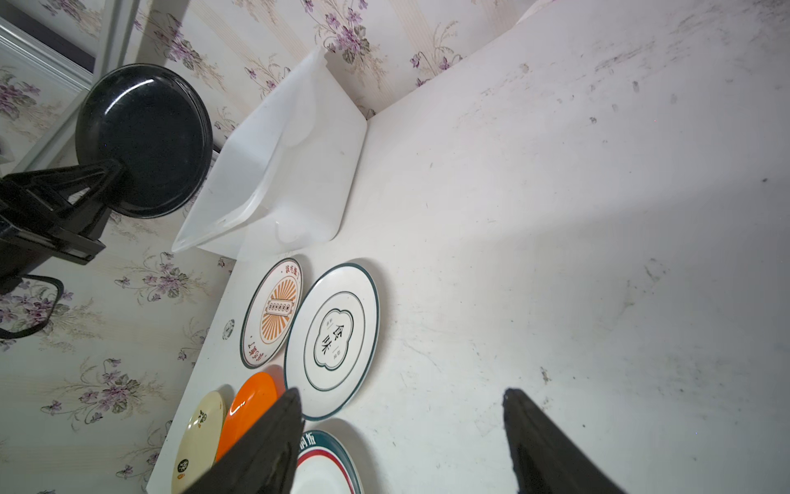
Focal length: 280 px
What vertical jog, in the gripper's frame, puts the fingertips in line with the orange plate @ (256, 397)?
Down 11.3 inches.
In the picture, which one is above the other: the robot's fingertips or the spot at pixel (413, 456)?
The robot's fingertips.
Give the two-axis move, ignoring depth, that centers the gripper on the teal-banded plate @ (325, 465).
Left 3.0 inches and down 9.2 inches.
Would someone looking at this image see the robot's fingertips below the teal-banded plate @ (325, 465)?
No.
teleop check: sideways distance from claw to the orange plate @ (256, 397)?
Left 8.3 inches.
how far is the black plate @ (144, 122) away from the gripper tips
15.7 inches.
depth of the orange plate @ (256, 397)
16.1 inches.
